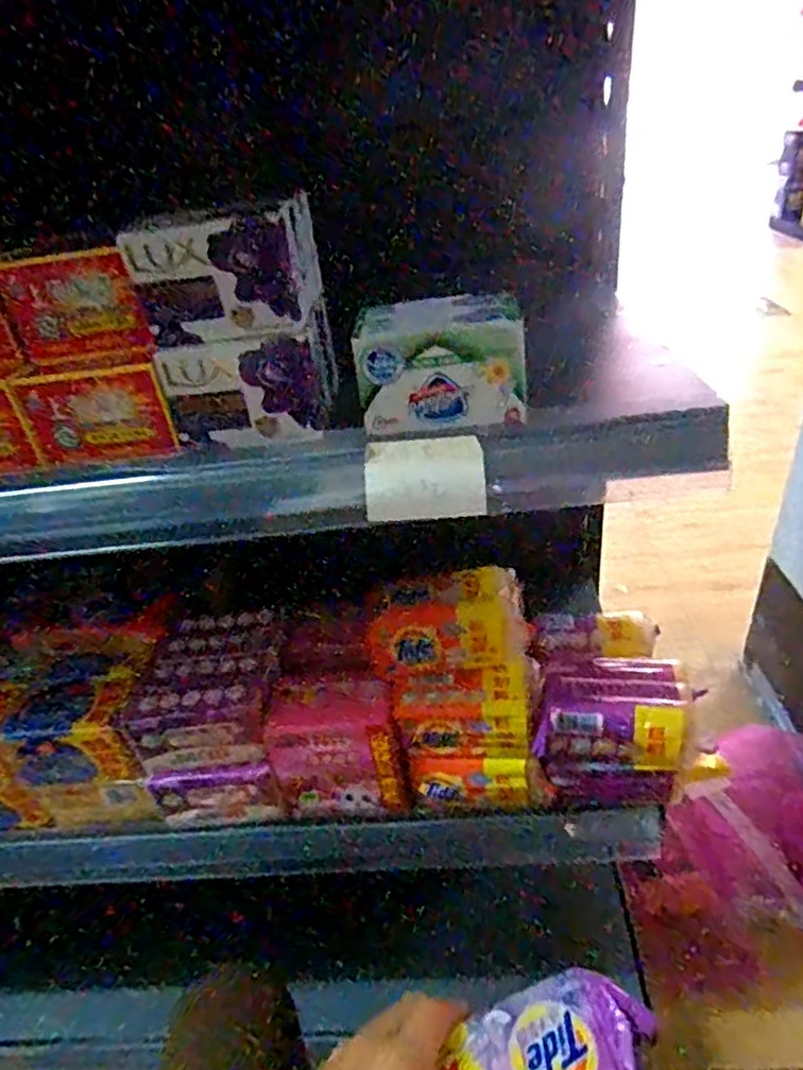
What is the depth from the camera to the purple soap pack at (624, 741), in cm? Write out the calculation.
Opposite edges: (534, 731), (692, 731)
Real span parallel to the image plane ~ 13.3 cm
Apparent span = 692 - 534 = 158 px
Focal length ~ 670 px
Distance from the camera = focal length * real span / apparent span = 670 * 13.3 / 158 = 56.4 cm
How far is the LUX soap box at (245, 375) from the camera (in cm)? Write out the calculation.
Opposite edges: (170, 413), (334, 365)
Real span parallel to the image plane ~ 10.4 cm
Apparent span = sqrt((334 - 170)**2 + (413 - 365)**2) = 171 px
Distance from the camera = focal length * real span / apparent span = 670 * 10.4 / 171 = 40.7 cm
